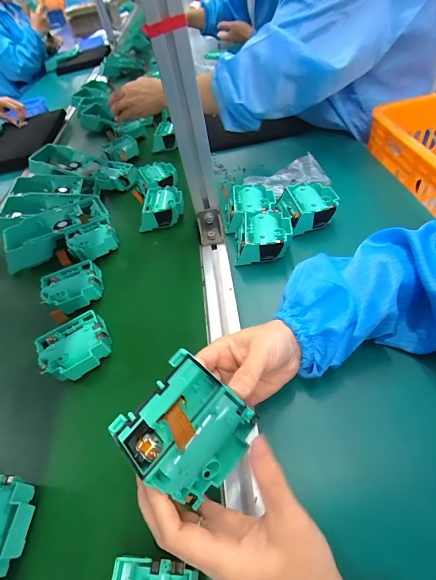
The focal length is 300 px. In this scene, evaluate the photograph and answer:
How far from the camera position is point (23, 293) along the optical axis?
60.8 centimetres

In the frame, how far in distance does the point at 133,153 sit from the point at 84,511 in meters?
0.69

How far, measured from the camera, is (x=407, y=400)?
299 millimetres

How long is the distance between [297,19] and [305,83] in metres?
0.09

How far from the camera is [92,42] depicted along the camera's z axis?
5.857 feet

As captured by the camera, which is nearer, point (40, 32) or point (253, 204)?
point (253, 204)

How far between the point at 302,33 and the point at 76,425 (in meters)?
0.64

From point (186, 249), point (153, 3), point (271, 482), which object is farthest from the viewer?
point (186, 249)

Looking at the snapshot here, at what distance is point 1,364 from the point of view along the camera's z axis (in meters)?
0.55

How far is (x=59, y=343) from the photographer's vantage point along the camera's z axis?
353mm

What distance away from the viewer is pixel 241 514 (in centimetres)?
22.5

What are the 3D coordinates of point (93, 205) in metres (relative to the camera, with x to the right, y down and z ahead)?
(-0.233, -0.159, 0.563)

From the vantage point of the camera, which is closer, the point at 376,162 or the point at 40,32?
the point at 376,162

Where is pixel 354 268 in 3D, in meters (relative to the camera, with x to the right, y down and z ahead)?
(0.140, -0.022, 0.312)

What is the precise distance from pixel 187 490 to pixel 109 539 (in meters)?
0.12

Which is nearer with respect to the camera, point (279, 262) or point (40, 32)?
point (279, 262)

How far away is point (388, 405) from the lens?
0.30 metres

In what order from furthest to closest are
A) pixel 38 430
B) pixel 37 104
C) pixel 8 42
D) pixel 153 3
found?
pixel 8 42
pixel 37 104
pixel 38 430
pixel 153 3

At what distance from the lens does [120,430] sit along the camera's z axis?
0.650ft

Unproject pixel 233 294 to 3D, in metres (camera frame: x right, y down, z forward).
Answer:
(0.021, 0.006, 0.403)

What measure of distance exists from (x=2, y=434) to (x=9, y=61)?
72.70 inches

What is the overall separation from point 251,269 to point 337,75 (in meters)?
0.36

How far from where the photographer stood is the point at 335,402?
12.13 inches
